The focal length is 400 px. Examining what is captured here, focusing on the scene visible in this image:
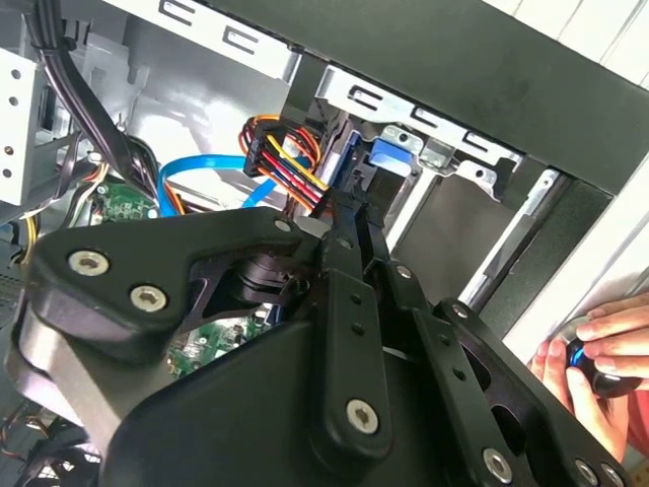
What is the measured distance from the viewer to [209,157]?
204 millimetres

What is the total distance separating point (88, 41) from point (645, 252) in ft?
1.526

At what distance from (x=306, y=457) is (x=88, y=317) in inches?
1.60

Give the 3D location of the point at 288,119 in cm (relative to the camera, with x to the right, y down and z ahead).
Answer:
(-1.2, -4.4, 14.6)

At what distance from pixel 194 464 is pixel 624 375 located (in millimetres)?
416

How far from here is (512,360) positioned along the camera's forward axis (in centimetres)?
10.5

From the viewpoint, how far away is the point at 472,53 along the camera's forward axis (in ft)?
0.438

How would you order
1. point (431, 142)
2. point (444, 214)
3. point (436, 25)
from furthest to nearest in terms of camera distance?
point (444, 214)
point (431, 142)
point (436, 25)

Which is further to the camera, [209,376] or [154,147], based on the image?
[154,147]

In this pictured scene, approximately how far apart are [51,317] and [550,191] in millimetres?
167

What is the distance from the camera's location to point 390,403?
78 millimetres

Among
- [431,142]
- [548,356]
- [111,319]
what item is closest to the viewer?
[111,319]

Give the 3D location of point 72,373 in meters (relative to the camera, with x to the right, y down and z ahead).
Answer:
(-0.041, 0.022, 0.066)

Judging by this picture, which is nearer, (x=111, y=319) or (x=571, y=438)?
(x=111, y=319)

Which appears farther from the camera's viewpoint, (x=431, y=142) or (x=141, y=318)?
(x=431, y=142)

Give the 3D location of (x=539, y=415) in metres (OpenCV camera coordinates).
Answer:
(0.048, 0.039, 0.088)

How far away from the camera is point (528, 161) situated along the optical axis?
153mm

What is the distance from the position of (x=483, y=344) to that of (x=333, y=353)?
54 millimetres

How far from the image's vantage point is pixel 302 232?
121mm

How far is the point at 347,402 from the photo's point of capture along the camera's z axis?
2.53 inches

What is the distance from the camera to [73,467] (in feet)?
1.121

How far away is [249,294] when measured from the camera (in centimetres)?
11.1

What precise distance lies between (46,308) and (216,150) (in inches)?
10.67
